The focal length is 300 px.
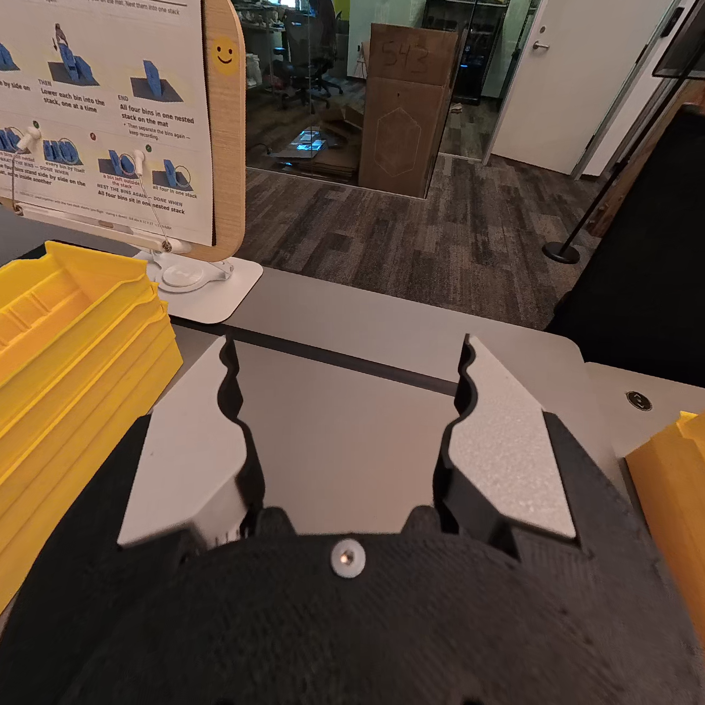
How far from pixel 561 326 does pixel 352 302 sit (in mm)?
443

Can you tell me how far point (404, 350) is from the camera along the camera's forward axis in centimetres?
44.9

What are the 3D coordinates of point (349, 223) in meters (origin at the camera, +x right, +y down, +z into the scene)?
(-0.020, -0.929, 2.135)

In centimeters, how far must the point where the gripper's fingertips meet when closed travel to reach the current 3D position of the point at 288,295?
37.8

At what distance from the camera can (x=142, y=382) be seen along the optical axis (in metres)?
0.323

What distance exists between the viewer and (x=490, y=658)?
4.0cm

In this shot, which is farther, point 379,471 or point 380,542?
point 379,471

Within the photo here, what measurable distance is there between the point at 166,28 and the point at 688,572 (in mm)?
694

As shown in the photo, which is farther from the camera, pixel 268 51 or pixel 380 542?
pixel 268 51

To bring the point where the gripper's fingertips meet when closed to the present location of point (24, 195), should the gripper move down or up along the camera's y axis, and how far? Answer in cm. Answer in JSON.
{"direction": "up", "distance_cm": 17.1}

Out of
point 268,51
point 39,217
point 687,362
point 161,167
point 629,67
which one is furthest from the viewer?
point 268,51

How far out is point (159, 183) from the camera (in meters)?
0.314

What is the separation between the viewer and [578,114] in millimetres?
2855

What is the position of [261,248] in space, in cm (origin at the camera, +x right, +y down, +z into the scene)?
(-56.4, -65.1, 184.2)

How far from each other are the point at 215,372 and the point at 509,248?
7.915 feet

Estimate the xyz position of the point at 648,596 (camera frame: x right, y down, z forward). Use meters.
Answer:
(0.049, 0.040, 0.049)

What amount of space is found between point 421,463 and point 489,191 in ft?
10.287

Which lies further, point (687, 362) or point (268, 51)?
point (268, 51)

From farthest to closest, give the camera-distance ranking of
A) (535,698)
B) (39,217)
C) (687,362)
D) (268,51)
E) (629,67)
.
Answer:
(268,51), (629,67), (687,362), (39,217), (535,698)

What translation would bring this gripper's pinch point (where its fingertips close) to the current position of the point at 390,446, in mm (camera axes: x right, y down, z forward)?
(46, 125, 197)

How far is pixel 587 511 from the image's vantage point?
2.39 inches

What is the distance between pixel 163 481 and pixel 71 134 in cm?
43.5

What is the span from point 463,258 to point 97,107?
1.967 meters

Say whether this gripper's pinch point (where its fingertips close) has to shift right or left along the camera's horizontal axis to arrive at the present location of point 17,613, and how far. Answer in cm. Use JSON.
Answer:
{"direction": "left", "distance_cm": 5.2}

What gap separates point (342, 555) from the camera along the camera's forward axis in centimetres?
5.2

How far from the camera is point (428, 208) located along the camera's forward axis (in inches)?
94.46

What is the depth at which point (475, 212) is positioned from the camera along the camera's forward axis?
2425 mm
